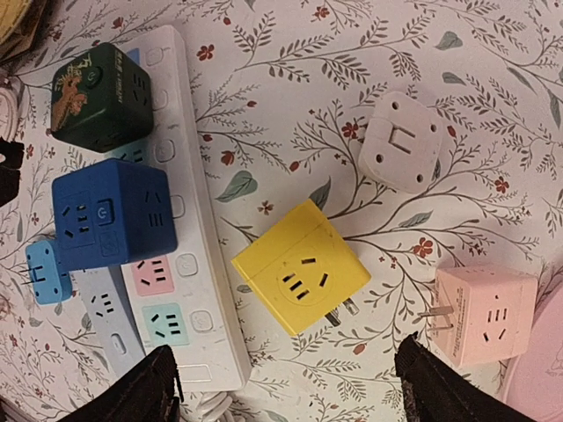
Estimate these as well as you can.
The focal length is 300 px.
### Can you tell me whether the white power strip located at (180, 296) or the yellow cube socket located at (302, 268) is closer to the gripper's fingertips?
the yellow cube socket

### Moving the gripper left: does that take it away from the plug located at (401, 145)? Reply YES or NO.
YES

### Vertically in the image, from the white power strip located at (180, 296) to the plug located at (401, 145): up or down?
up

